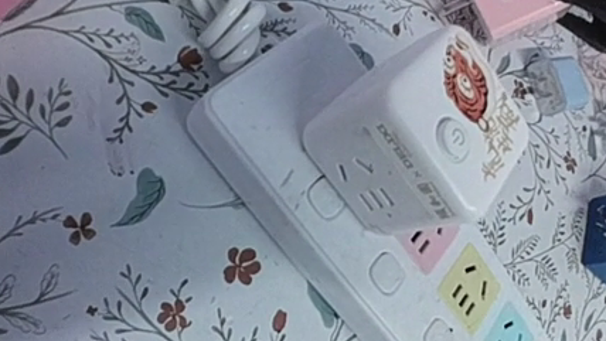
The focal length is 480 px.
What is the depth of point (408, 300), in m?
0.20
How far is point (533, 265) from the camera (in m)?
0.29
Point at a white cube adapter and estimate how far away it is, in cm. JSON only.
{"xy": [422, 139], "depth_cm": 14.5}
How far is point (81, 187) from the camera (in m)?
0.17
